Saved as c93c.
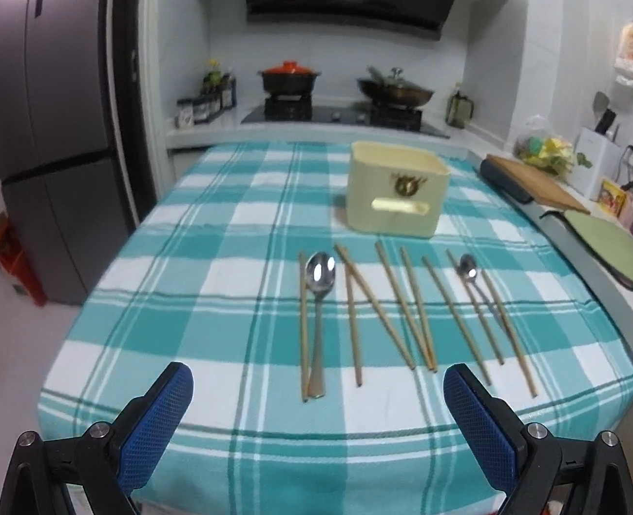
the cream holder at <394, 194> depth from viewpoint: 45.5 cm.
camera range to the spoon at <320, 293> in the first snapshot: 37.6 cm.
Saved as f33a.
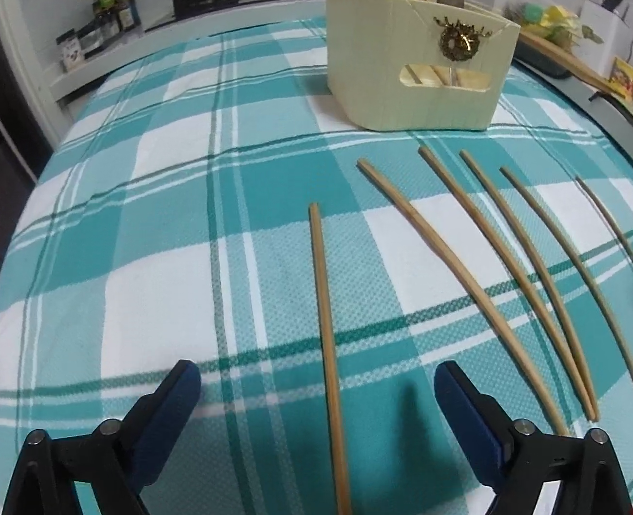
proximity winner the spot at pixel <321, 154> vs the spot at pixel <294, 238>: The spot at pixel <294, 238>.
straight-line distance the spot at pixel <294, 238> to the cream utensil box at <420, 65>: 16.9 cm.
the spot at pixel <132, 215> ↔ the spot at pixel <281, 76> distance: 24.9 cm.
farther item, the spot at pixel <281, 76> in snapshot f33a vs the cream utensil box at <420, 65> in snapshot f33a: The spot at pixel <281, 76> in snapshot f33a.
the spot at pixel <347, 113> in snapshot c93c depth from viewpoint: 114.7 cm.
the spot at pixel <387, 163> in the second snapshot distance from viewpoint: 21.8 cm.
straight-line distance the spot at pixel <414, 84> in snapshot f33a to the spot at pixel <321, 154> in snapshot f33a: 9.9 cm.
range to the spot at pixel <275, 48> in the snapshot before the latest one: 116.3 cm.
